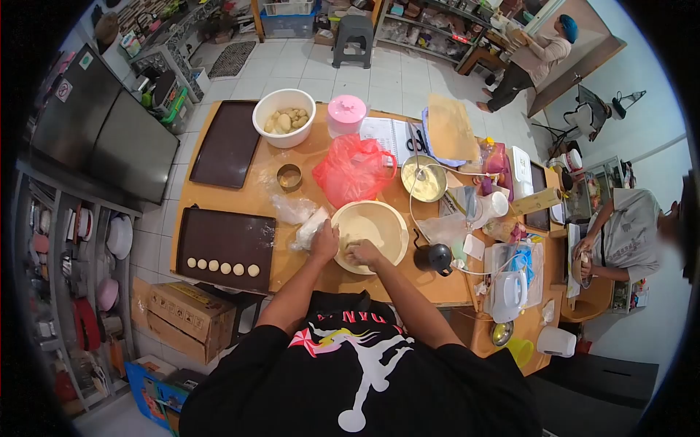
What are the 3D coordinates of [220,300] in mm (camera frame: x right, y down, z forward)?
(-600, 330, 833)

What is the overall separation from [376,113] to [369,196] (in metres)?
0.381

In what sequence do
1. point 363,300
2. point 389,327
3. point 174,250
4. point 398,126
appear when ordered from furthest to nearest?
point 398,126
point 174,250
point 363,300
point 389,327

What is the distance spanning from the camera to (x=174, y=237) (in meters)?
0.619

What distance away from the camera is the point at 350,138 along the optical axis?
682 millimetres

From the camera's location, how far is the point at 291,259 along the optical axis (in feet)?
2.289

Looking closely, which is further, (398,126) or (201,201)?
(398,126)

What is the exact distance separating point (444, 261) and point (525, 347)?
22.09 inches

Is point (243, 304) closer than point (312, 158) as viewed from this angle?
No

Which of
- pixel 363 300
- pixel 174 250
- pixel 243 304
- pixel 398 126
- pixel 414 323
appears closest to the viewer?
pixel 414 323

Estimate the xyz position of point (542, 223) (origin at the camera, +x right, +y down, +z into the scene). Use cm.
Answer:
(100.8, -1.8, 89.3)

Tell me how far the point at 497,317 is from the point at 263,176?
0.966 meters

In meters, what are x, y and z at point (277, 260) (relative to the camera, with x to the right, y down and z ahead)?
(-0.243, 0.106, 0.674)

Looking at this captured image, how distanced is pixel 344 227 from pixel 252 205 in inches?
12.41

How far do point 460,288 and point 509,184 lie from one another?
0.502 metres

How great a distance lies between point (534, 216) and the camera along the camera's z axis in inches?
35.47

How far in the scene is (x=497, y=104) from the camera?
1829 millimetres

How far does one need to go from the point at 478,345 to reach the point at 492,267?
1.047ft

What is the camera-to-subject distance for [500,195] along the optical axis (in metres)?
0.675

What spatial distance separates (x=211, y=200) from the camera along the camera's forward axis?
66.5 centimetres

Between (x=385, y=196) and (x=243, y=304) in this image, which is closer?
(x=385, y=196)

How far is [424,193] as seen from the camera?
2.456ft

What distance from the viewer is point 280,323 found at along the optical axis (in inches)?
13.88
